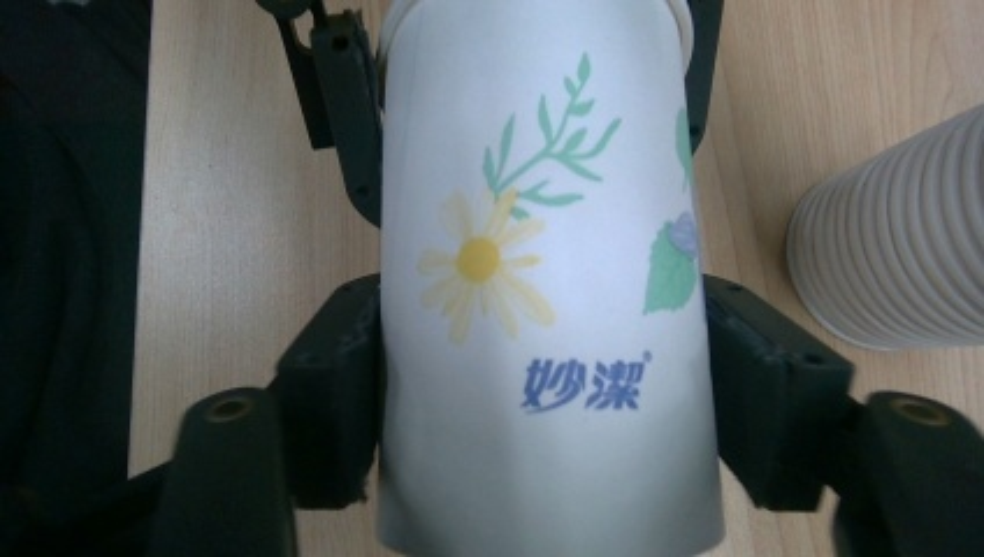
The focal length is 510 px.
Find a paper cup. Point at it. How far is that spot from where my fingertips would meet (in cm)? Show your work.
Where the fingertips would meet: at (530, 307), depth ~ 11.2 cm
Paper cup: at (551, 451), depth ~ 6.5 cm
Ahead = object depth - fingertip depth = 6.5 - 11.2 = -4.7 cm
Right of the fingertips ~ -0.1 cm
Down from the fingertips ~ 1.6 cm
Distance = sqrt(ahead**2 + right**2 + down**2) = sqrt((-4.7)**2 + (-0.1)**2 + 1.6**2) = 5.0 cm
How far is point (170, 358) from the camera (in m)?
0.172
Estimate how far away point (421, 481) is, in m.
0.070
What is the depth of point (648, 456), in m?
0.067
